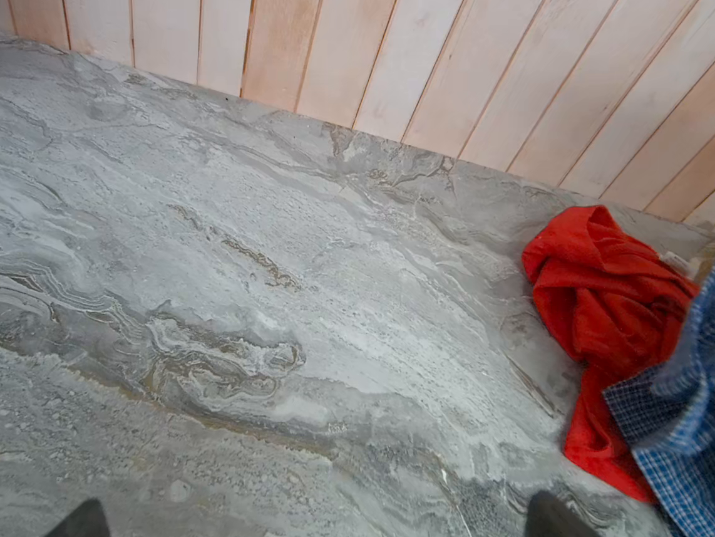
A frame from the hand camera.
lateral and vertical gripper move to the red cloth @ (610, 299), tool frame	right 10 in, then down 3 in
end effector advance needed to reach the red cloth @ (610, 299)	9 in
